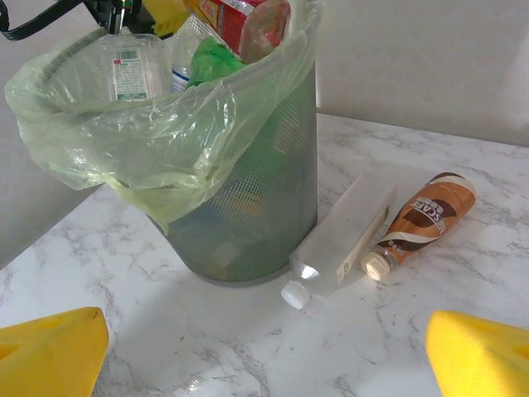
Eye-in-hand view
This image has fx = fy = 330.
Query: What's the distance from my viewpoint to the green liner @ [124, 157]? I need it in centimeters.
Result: about 23.6 cm
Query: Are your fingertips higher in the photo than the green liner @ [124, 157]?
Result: no
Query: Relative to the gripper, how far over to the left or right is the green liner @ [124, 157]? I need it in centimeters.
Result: left 10.4 cm
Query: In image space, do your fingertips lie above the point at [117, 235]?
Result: no
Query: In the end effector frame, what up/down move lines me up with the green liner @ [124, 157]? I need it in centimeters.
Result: up 0.2 cm
